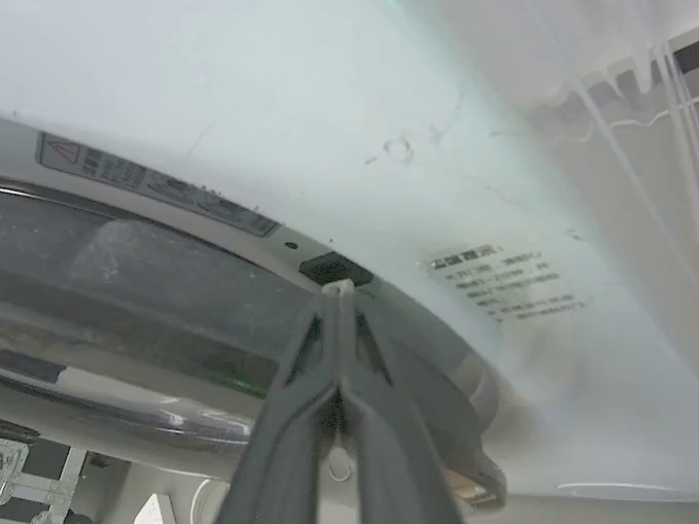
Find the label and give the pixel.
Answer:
(504, 277)

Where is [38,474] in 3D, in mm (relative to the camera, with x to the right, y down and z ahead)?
(-566, 386, 880)

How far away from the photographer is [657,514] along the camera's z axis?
488 millimetres

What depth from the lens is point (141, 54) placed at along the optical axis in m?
0.093

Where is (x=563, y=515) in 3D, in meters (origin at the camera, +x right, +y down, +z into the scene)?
(0.231, 0.273, 0.543)

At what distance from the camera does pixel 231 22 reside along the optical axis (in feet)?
0.280

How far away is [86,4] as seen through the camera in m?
0.086

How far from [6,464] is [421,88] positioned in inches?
40.75

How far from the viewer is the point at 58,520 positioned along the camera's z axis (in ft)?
2.905

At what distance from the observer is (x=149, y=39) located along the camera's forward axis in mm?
90

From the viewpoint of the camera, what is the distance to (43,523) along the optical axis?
2.842 ft

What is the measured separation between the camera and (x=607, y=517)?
0.515 meters
